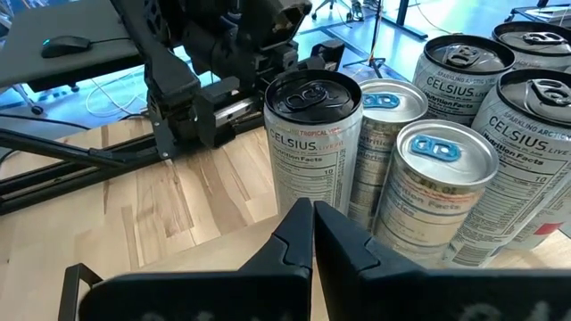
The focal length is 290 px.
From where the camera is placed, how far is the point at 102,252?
1.421ft

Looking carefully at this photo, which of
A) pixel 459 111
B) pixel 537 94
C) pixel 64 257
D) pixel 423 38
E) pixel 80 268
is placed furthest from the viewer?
pixel 423 38

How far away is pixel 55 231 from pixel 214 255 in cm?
37.0

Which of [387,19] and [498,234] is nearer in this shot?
[498,234]

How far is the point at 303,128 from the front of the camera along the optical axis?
152 millimetres

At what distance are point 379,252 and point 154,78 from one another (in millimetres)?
490

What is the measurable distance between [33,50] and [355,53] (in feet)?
7.760

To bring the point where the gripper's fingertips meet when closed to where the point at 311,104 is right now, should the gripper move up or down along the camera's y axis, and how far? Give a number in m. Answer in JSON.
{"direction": "up", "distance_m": 0.049}

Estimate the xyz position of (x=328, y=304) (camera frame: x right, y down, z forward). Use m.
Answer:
(0.011, 0.041, 0.082)

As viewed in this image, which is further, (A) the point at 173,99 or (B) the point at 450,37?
(A) the point at 173,99

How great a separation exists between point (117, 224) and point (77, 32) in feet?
2.383

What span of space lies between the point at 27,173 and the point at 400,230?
0.663 metres

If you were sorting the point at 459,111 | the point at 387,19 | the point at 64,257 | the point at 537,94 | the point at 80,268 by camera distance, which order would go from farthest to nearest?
the point at 387,19 > the point at 64,257 > the point at 80,268 > the point at 459,111 > the point at 537,94

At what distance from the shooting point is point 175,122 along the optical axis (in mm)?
542

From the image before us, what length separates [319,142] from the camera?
15.6 centimetres

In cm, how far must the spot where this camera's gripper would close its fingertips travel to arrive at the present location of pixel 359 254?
4.5

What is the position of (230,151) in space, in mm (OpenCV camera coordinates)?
(-121, -19, 580)

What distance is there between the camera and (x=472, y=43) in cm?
19.4

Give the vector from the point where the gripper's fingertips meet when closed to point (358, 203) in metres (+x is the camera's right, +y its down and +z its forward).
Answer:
(0.041, 0.014, 0.113)

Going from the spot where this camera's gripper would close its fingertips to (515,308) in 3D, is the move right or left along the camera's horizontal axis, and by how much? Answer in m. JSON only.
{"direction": "right", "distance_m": 0.018}

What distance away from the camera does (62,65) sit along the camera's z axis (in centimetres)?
75.5

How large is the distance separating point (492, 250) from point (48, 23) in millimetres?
1284

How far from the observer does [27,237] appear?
0.458 meters

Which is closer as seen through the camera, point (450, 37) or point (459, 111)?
point (459, 111)

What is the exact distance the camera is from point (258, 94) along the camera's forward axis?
25.2cm

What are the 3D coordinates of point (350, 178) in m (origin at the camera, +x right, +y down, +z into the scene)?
(0.039, 0.012, 0.190)

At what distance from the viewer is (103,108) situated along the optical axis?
224.2 cm
